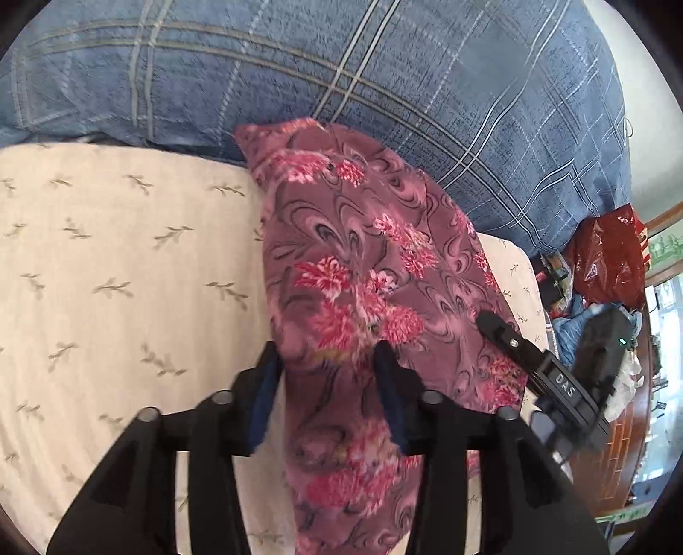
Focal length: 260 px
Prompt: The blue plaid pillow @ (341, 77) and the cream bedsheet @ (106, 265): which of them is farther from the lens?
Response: blue plaid pillow

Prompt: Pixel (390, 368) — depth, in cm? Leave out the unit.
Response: 9.4

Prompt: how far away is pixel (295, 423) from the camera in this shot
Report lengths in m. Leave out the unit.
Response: 0.097

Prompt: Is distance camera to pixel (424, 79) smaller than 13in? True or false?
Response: true

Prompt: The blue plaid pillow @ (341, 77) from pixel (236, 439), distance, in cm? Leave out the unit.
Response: 21.8

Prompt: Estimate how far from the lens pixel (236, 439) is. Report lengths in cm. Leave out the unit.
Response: 6.1

